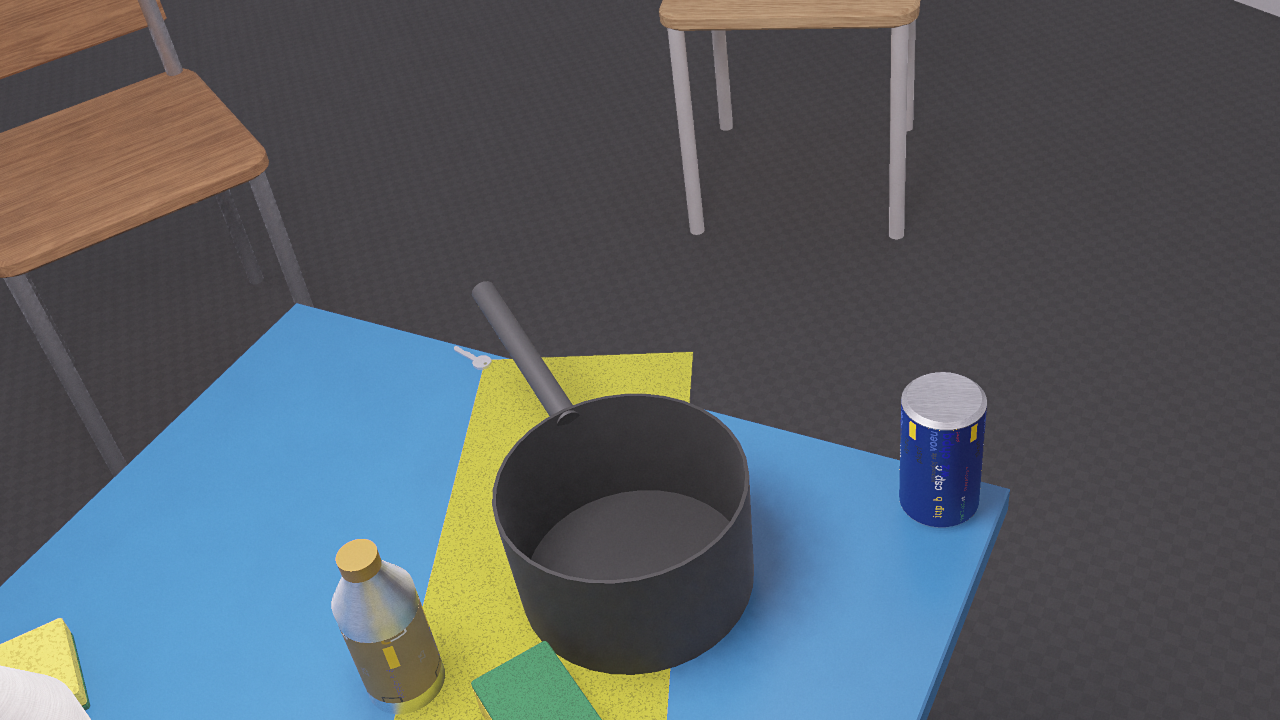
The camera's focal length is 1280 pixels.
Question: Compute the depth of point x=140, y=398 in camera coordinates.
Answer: 231 cm.

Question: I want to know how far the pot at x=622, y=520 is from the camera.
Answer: 111 cm.

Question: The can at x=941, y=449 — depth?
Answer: 100 cm.

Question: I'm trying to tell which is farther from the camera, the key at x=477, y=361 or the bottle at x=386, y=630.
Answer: The key.

